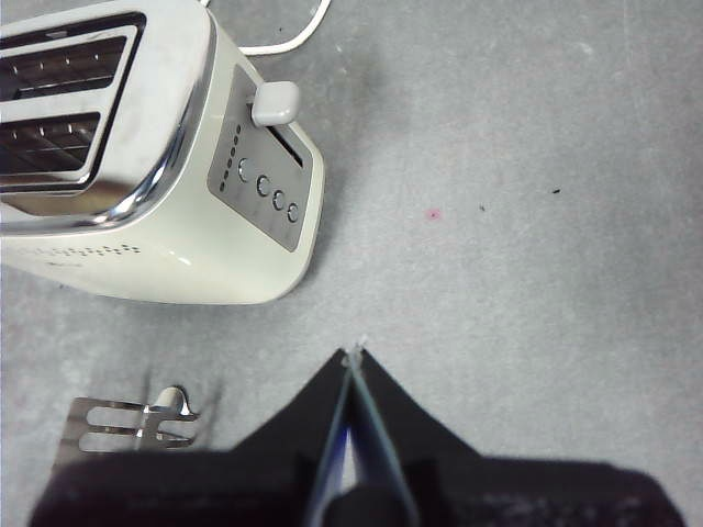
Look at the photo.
How far does the arm still need to advance before the fingertips are even with the button at (279, 198), in mm? Tell me briefly.
209 mm or so.

Along the approach direction, how far is the toaster at (162, 172) past the fingertips, in mm? Tell me briefly.
129 mm.

to reach the toaster at (162, 172) do the jaws go right?
No

To get my fingers lined up with the button at (279, 198), which way and how far do I move sideways, in mm? Tell me briefly.
Best guess: 53 mm to the left.

According to the camera on the gripper, do we move up or down to point at the toaster at (162, 172)? Tell me briefly.
Nudge it up.

